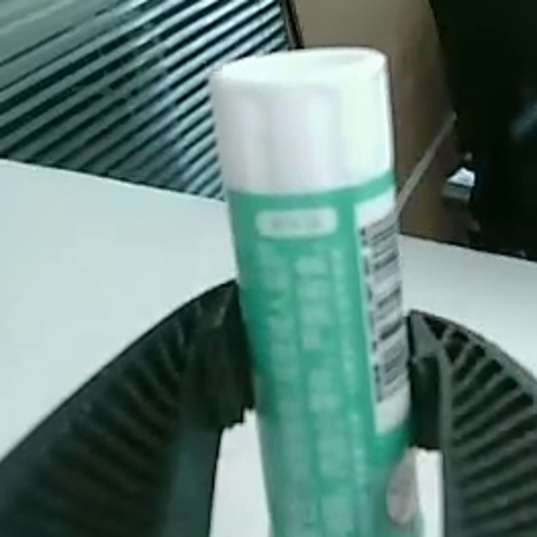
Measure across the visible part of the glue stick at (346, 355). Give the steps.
Physical size ≈ 2.1 cm
Edge pixels: (251, 363), (407, 351)
Apparent size = sqrt((407 - 251)^2 + (363 - 351)^2) = 156 px
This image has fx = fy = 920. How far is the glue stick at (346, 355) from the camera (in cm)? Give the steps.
Distance = focal length * physical size / apparent size = 920 * 2.1 / 156 = 12.4 cm
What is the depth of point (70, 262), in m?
0.587
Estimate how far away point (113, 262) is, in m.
0.582
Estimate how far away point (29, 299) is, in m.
0.556
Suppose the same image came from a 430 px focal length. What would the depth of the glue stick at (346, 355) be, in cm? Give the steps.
Distance = focal length * physical size / apparent size = 430 * 2.1 / 156 = 5.8 cm
